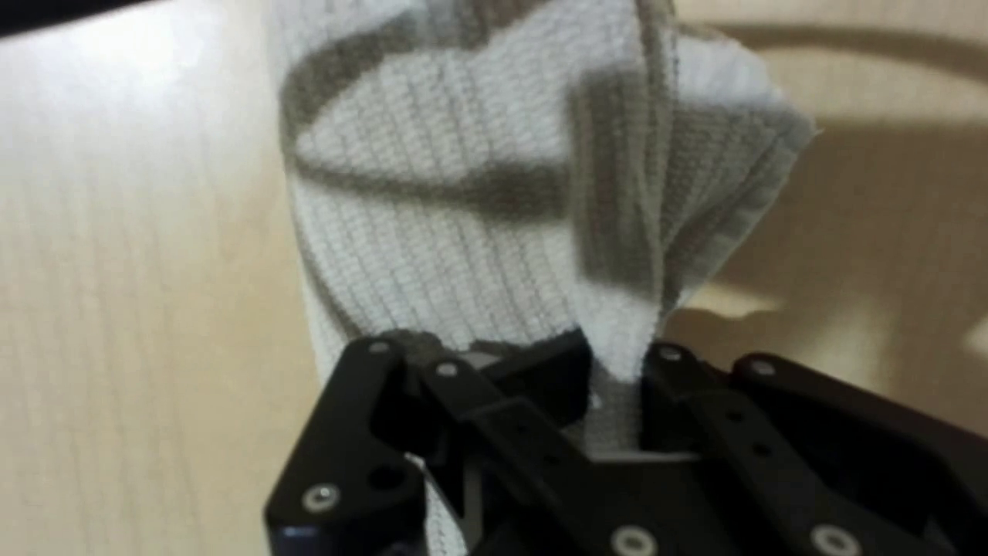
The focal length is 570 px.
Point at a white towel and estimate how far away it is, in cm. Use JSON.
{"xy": [543, 145], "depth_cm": 14.0}
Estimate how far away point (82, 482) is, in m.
0.18
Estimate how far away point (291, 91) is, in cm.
14.4
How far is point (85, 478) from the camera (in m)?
0.18
